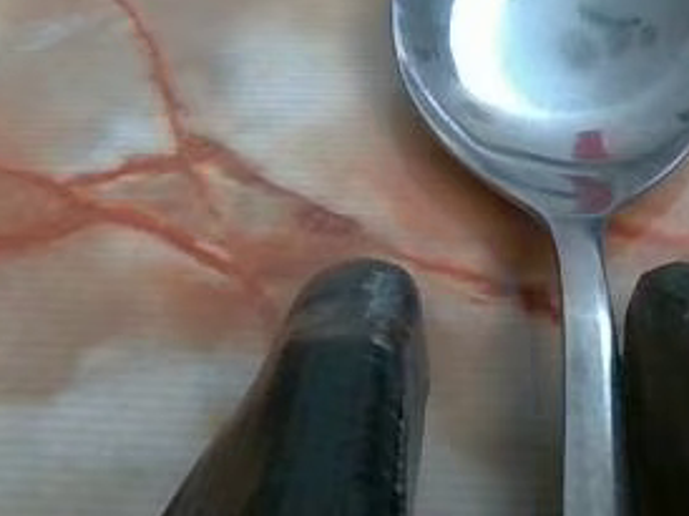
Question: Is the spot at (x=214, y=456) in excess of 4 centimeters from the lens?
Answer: Yes

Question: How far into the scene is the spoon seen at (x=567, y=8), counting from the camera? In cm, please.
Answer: About 13.9 centimeters

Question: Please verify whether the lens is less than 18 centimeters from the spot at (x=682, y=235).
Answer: Yes

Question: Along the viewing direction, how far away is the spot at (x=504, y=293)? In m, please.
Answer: About 0.117 meters

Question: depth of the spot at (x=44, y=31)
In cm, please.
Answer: About 14.0 centimeters

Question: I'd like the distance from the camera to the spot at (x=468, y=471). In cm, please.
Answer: About 10.3 centimeters

